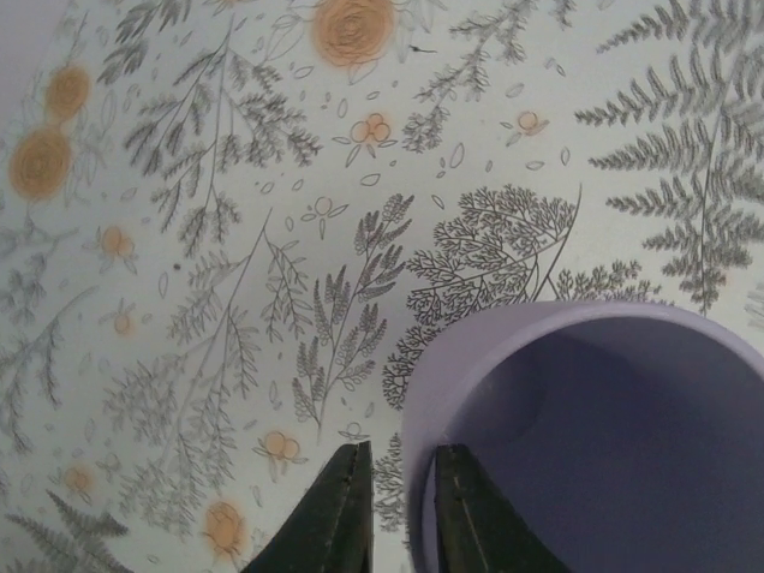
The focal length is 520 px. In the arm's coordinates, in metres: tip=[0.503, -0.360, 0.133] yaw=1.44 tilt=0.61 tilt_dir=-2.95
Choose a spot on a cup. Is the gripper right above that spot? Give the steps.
Cup: pixel (625, 416)
Where the gripper would land: (402, 471)
Gap right in the image ≈ 0.048 m
Gap up in the image ≈ 0.003 m
Image right, in the arm's axes = (cos(yaw), sin(yaw)) = (cos(1.44), sin(1.44)) = (0.130, 0.991)
Image up, in the arm's axes = (-sin(yaw), cos(yaw)) = (-0.991, 0.130)
Move = gap right · image right + gap up · image up = 0.048 · (0.130, 0.991) + 0.003 · (-0.991, 0.130) = (0.003, 0.048) m
Goal = tip + move = (0.503, -0.360) + (0.003, 0.048) = (0.506, -0.312) m
Length of the move = √(0.003² + 0.048²) = 0.048 m
Lined up (within 0.02 m)? 0.048 ≥ 0.02, so no
